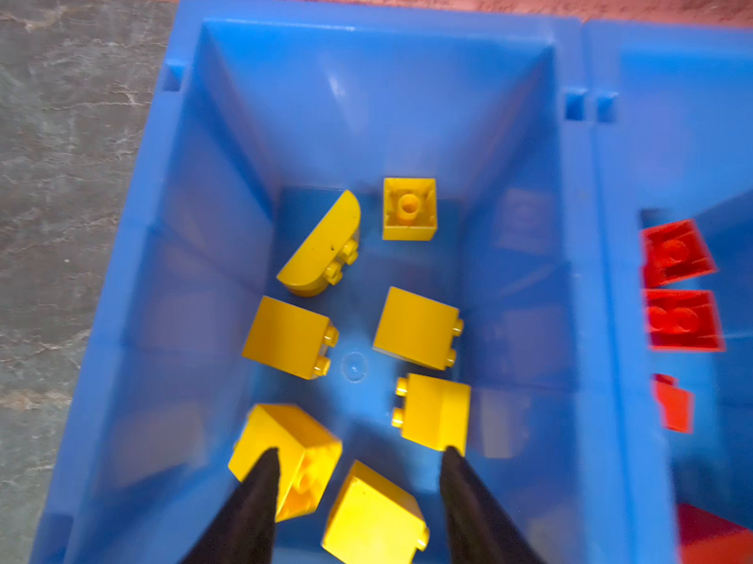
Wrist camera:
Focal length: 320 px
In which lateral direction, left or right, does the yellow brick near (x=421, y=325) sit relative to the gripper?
Right.
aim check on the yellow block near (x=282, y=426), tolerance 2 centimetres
Nope.
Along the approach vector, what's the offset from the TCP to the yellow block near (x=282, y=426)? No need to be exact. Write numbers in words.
Five centimetres.
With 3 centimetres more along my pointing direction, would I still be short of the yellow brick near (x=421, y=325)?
Yep.
